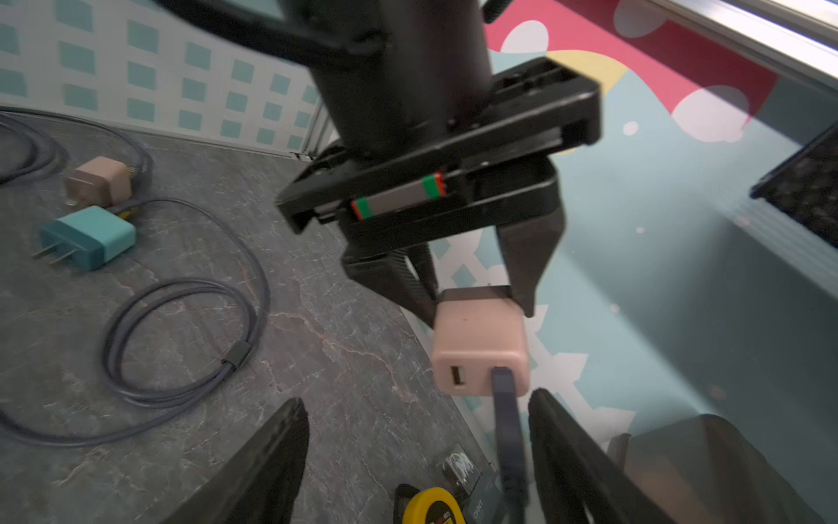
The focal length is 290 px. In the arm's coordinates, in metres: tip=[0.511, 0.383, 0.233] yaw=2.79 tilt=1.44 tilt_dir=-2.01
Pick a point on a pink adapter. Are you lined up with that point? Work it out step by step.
Pink adapter: at (477, 345)
Going straight down, the gripper lands: below the image
Gap right in the image ≈ 0.023 m
Gap up in the image ≈ 0.030 m
Image right, in the arm's axes = (cos(yaw), sin(yaw)) = (cos(2.79), sin(2.79)) = (-0.939, 0.344)
Image up, in the arm's axes = (-sin(yaw), cos(yaw)) = (-0.344, -0.939)
Move = gap right × image right + gap up × image up = 0.023 × (-0.939, 0.344) + 0.030 × (-0.344, -0.939) = (-0.032, -0.020) m
Goal = tip + move = (0.511, 0.383) + (-0.032, -0.020) = (0.479, 0.363) m
Distance to move = √((-0.032)² + (-0.020)²) = 0.038 m
Lined up (within 0.02 m)? 0.038 ≥ 0.02, so no
